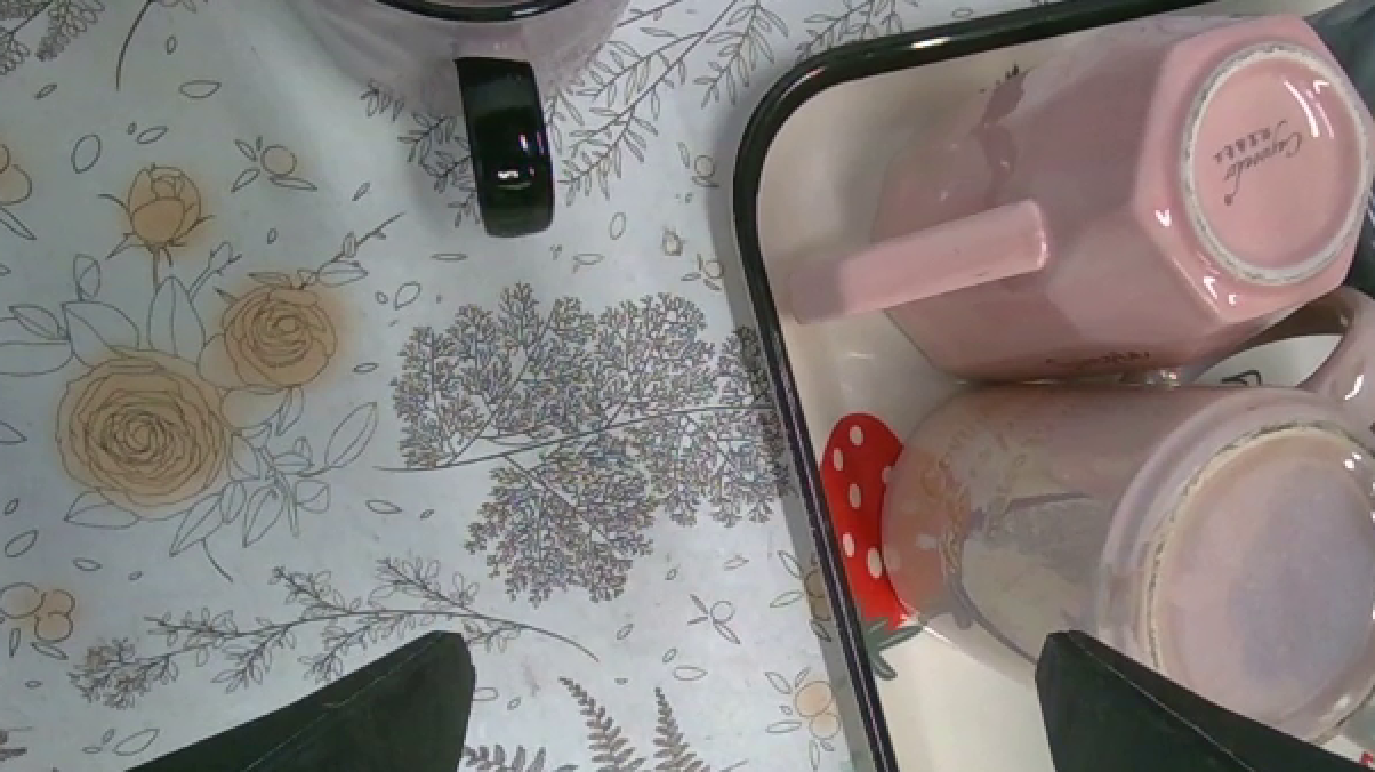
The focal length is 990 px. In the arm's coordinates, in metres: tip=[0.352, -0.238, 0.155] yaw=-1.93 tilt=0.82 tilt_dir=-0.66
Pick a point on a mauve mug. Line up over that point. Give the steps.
Mauve mug: pixel (1122, 208)
Where the gripper would land: (618, 535)
Offset right in the image ≈ 0.085 m
Offset up in the image ≈ 0.075 m
Image right, in the arm's axes = (cos(yaw), sin(yaw)) = (cos(-1.93), sin(-1.93)) = (-0.352, -0.936)
Image up, in the arm's axes = (-sin(yaw), cos(yaw)) = (0.936, -0.352)
Move = offset right · image right + offset up · image up = 0.085 · (-0.352, -0.936) + 0.075 · (0.936, -0.352) = (0.040, -0.106) m
New position = tip + move = (0.352, -0.238) + (0.040, -0.106) = (0.392, -0.344) m
Length of the move = √(0.040² + (-0.106)²) = 0.113 m
Already lined up (within 0.02 m)? 0.113 ≥ 0.02, so no
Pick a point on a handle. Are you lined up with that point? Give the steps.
Handle: pixel (496, 78)
Where the gripper would land: (618, 535)
Offset right in the image ≈ -0.034 m
Offset up in the image ≈ 0.098 m
Image right, in the arm's axes = (cos(yaw), sin(yaw)) = (cos(-1.93), sin(-1.93)) = (-0.352, -0.936)
Image up, in the arm's axes = (-sin(yaw), cos(yaw)) = (0.936, -0.352)
Move = offset right · image right + offset up · image up = -0.034 · (-0.352, -0.936) + 0.098 · (0.936, -0.352) = (0.104, -0.003) m
New position = tip + move = (0.352, -0.238) + (0.104, -0.003) = (0.456, -0.241) m
Length of the move = √(0.104² + (-0.003)²) = 0.104 m
Lined up (within 0.02 m)? 0.104 ≥ 0.02, so no
